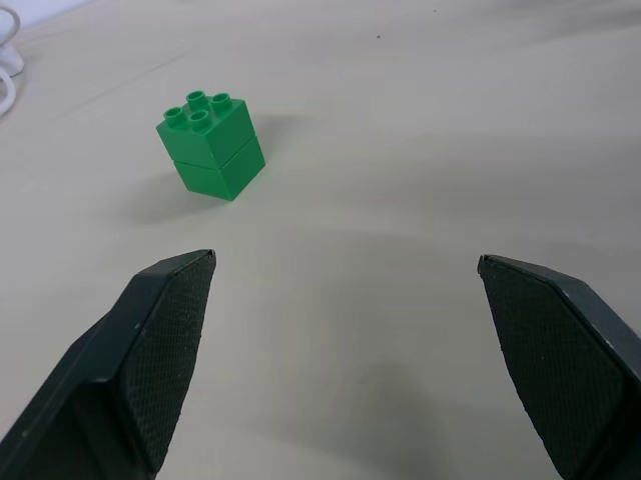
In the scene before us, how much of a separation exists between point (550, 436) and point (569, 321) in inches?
0.88

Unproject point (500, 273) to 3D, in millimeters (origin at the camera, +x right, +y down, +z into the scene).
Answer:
(41, 7, 89)

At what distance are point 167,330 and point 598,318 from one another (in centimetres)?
7.5

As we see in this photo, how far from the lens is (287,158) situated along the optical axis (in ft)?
0.694

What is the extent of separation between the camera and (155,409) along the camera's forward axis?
66 millimetres

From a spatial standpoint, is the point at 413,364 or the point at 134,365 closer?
the point at 134,365

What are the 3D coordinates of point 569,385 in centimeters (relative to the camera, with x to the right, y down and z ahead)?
(4.3, 2.5, 6.8)

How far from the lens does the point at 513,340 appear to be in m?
0.087

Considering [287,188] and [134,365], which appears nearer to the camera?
[134,365]

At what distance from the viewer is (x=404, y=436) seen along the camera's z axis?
0.321ft

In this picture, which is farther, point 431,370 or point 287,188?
point 287,188

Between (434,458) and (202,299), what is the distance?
65mm

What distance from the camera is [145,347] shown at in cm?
6.3

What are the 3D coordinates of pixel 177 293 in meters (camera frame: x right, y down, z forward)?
(-0.027, 0.010, 0.076)

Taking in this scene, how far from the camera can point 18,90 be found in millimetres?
380

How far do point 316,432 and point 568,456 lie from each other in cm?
5.9

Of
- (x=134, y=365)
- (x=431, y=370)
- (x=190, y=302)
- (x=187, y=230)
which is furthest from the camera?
(x=187, y=230)

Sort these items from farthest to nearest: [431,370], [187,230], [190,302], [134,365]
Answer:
[187,230]
[431,370]
[190,302]
[134,365]

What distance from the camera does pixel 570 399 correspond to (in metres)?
0.067

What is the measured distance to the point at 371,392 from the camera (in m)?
0.110

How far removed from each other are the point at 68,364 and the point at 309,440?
0.216ft

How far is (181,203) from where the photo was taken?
0.668 feet
